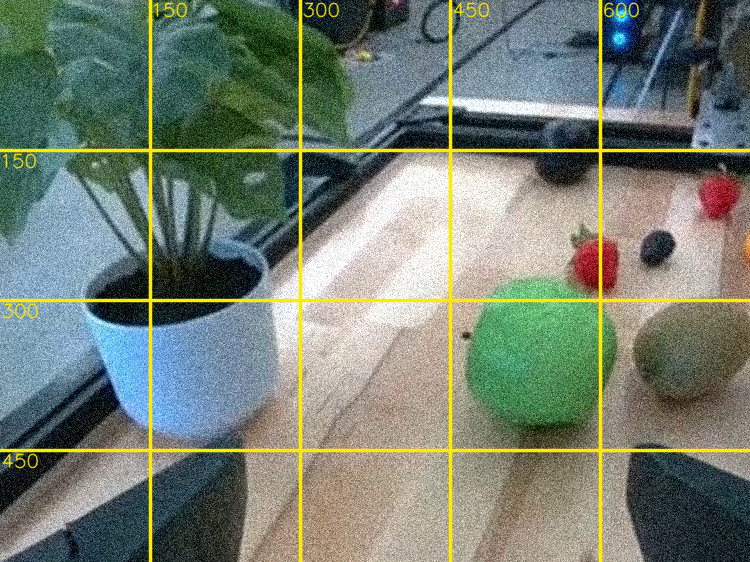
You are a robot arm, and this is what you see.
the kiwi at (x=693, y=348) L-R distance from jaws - 0.158 m to the right
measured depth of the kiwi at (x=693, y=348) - 0.376 m
